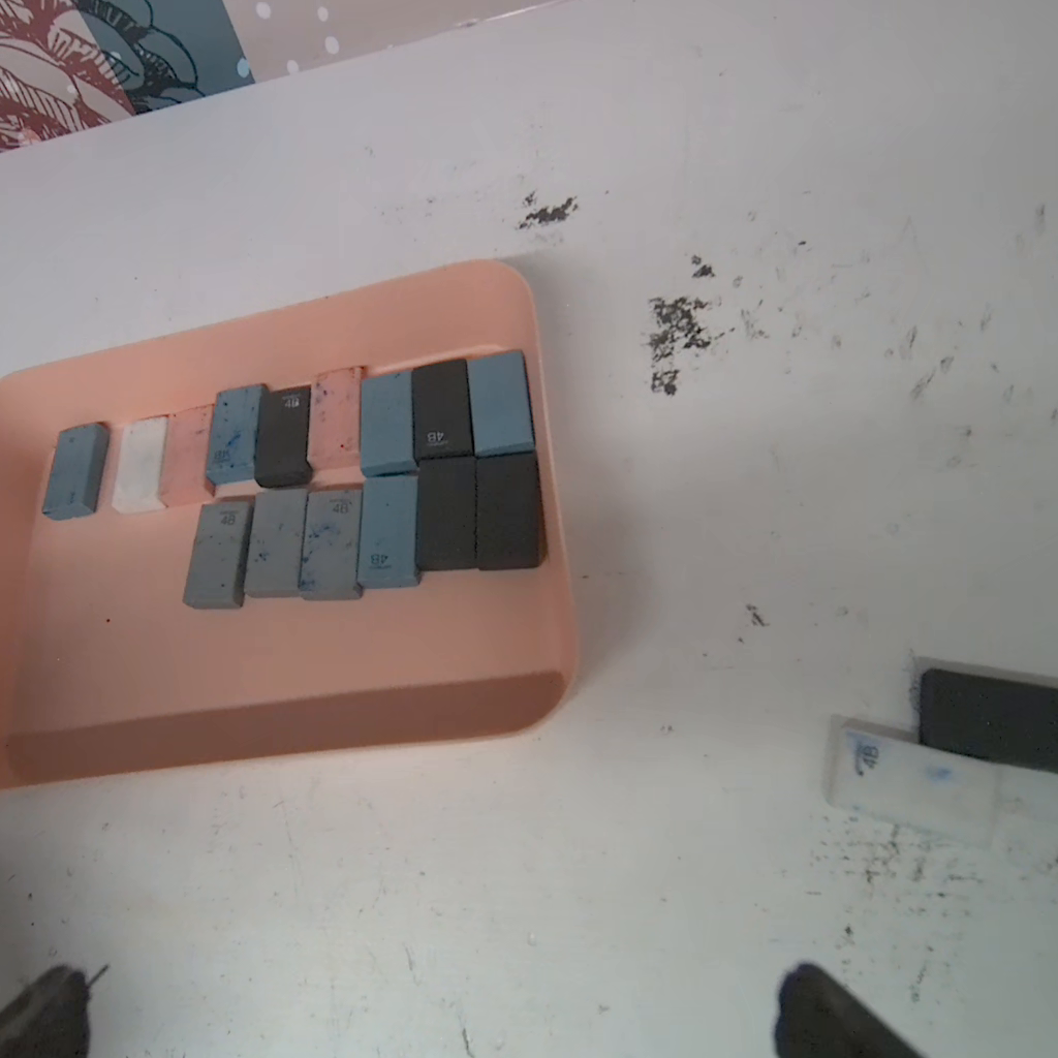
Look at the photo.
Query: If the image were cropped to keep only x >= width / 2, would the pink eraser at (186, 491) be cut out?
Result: yes
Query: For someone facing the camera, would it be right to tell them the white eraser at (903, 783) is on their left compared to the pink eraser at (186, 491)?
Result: yes
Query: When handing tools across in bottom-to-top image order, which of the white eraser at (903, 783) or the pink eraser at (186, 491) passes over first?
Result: the white eraser
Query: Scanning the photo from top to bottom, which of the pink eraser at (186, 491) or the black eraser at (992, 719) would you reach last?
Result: the black eraser
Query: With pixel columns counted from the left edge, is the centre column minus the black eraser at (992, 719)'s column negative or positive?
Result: negative
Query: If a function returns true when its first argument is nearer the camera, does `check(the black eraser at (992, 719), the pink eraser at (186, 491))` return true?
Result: yes
